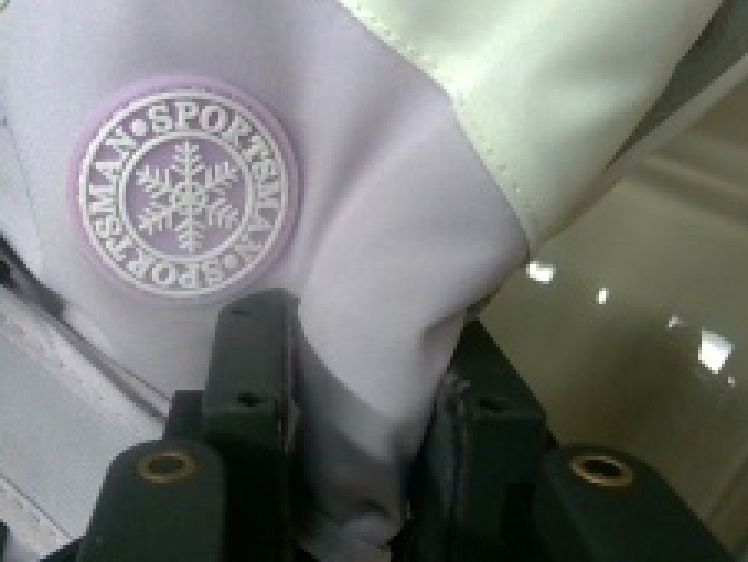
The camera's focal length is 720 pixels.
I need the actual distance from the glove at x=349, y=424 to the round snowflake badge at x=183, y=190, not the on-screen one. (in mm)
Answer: 35 millimeters
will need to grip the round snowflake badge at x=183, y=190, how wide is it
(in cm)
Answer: 2.7 centimeters
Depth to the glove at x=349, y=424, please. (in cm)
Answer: 8.8 centimeters
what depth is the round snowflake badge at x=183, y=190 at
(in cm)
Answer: 8.9 centimeters
